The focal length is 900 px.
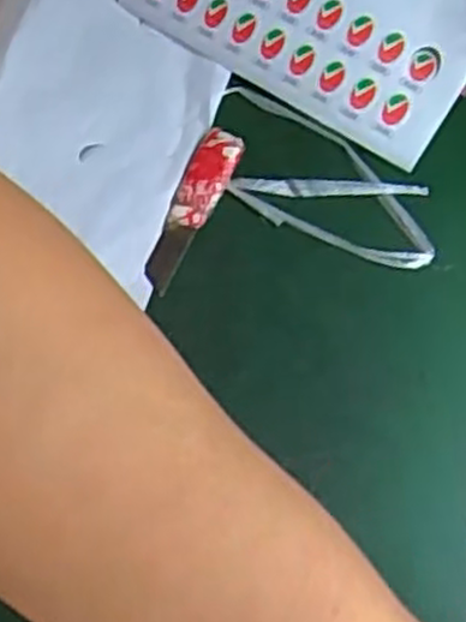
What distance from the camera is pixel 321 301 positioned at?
525 mm

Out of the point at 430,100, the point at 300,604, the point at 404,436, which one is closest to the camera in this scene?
the point at 300,604

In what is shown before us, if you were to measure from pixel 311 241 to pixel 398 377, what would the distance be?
9.4cm

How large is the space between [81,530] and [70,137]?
1.214ft

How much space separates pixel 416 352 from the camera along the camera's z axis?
0.512m

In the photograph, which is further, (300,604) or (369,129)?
(369,129)

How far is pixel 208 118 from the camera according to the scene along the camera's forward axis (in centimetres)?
57.7

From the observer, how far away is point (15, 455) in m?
0.232

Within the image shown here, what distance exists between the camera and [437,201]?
1.785 ft

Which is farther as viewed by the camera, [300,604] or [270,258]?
[270,258]

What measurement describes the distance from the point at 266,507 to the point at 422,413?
11.13 inches

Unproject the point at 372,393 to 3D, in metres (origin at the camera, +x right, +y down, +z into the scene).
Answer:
(0.077, 0.045, 0.508)

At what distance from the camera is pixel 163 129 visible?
1.849 feet

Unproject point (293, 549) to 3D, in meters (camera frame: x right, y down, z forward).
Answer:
(0.015, 0.059, 0.230)

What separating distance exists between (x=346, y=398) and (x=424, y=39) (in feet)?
0.747

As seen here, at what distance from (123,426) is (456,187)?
1.203 feet

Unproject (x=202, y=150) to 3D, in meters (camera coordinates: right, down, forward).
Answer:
(-0.019, -0.100, 0.553)

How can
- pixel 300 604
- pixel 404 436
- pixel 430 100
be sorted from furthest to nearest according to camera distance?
pixel 430 100
pixel 404 436
pixel 300 604

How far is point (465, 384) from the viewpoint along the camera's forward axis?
504 mm

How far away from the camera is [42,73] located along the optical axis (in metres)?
0.575

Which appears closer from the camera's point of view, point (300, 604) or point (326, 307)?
point (300, 604)

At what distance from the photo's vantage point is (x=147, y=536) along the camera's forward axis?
0.228 m
